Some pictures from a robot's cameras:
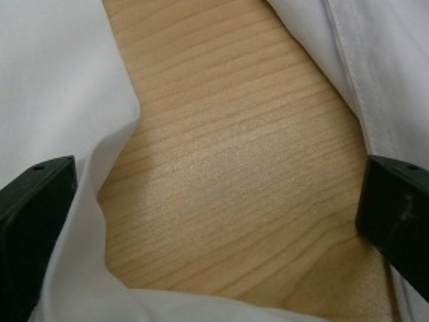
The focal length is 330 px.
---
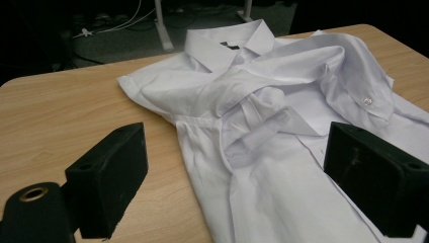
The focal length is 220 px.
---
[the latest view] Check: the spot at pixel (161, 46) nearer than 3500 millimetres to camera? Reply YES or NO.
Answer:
YES
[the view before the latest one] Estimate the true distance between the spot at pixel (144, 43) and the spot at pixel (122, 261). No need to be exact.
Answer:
The vector from the spot at pixel (144, 43) to the spot at pixel (122, 261) has a length of 86 millimetres.
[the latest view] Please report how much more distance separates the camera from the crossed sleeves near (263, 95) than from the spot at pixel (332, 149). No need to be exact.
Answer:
Measured from the camera, the crossed sleeves near (263, 95) sits behind the spot at pixel (332, 149) by 159 millimetres.
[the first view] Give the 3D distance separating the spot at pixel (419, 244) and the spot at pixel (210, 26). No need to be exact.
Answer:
Measured point to point, the spot at pixel (419, 244) and the spot at pixel (210, 26) are 108 millimetres apart.
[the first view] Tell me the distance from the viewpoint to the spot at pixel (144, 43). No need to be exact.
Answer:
The distance from the camera to the spot at pixel (144, 43) is 131 millimetres.
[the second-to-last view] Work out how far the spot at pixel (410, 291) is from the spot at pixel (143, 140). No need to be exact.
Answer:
Measured point to point, the spot at pixel (410, 291) and the spot at pixel (143, 140) are 88 millimetres apart.
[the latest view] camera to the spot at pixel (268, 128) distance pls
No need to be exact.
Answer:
The spot at pixel (268, 128) is at a depth of 281 millimetres.
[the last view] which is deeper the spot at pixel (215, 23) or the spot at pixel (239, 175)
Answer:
Of the two, the spot at pixel (215, 23) and the spot at pixel (239, 175), the farther is the spot at pixel (215, 23).
